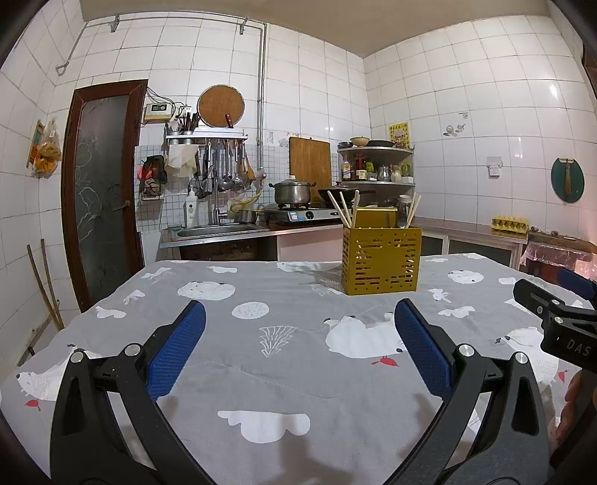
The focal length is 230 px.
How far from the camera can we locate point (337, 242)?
5.105 feet

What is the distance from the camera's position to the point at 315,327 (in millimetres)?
317

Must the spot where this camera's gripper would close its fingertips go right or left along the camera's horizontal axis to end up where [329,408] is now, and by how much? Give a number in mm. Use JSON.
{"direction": "right", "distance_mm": 29}

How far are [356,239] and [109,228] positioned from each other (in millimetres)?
1608

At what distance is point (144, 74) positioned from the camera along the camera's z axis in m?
1.094

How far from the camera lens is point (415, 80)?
5.590ft

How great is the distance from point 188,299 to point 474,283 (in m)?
0.612

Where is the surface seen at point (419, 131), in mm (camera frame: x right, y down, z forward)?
(1165, -1028, 1839)

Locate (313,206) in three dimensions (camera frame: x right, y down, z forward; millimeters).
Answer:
(127, -258, 1903)

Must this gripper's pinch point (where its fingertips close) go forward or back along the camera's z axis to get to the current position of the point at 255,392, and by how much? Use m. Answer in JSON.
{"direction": "forward", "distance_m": 0.057}

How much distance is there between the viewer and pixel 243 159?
5.273ft

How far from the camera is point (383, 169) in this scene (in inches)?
77.53

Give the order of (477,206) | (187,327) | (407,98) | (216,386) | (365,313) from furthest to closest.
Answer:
(407,98)
(477,206)
(365,313)
(216,386)
(187,327)

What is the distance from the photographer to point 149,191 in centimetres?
117.2

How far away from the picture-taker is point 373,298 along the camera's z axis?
15.83 inches

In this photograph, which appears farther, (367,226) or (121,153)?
(121,153)

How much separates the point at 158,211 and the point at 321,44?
2.324 m

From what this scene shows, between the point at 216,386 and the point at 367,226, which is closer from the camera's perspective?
the point at 216,386

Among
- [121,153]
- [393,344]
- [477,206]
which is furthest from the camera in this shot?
[477,206]

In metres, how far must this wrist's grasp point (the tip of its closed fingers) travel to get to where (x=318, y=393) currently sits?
0.133

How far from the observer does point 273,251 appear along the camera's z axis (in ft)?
4.192

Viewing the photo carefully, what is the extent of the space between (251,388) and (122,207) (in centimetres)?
159.1

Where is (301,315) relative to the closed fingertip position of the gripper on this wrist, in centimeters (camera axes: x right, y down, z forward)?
(0.5, 8.9, 22.2)

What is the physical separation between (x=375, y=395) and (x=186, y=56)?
2.125 metres

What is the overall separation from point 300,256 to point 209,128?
1.111 metres

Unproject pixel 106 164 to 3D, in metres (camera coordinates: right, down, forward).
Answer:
(-1.323, -0.501, 1.112)

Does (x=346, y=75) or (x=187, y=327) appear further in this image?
(x=346, y=75)
